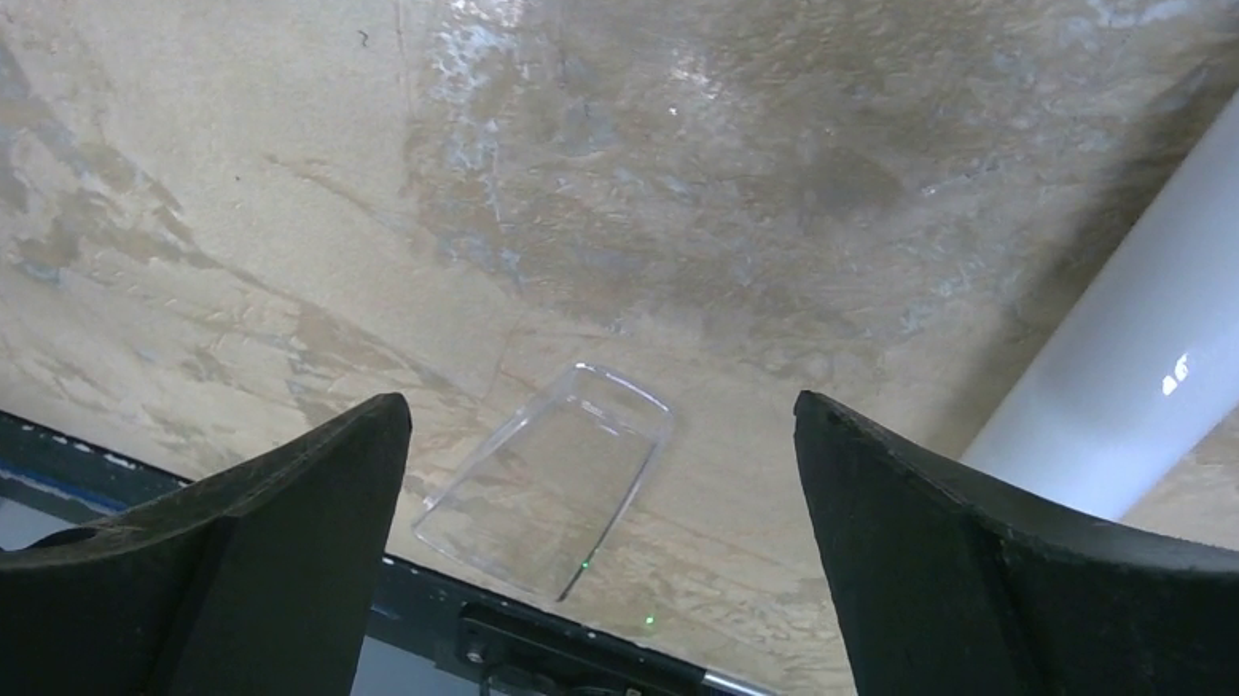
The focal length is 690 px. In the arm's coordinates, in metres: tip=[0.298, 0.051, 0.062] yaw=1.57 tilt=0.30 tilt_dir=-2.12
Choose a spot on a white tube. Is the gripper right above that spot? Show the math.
White tube: at (1150, 360)
Where the gripper would land: (651, 291)
Offset right in the image ≈ 0.104 m
Offset up in the image ≈ 0.025 m (measured parallel to the ground, though from here the point appears below the landing spot)
Image right, in the arm's axes = (cos(yaw), sin(yaw)) = (cos(1.57), sin(1.57)) = (0.001, 1.000)
Image up, in the arm's axes = (-sin(yaw), cos(yaw)) = (-1.000, 0.001)
Move = offset right × image right + offset up × image up = 0.104 × (0.001, 1.000) + 0.025 × (-1.000, 0.001) = (-0.025, 0.104) m
Target = tip + move = (0.298, 0.051) + (-0.025, 0.104) = (0.273, 0.155) m
Length of the move = √((-0.025)² + 0.104²) = 0.107 m
Lined up (within 0.02 m)? 0.107 ≥ 0.02, so no
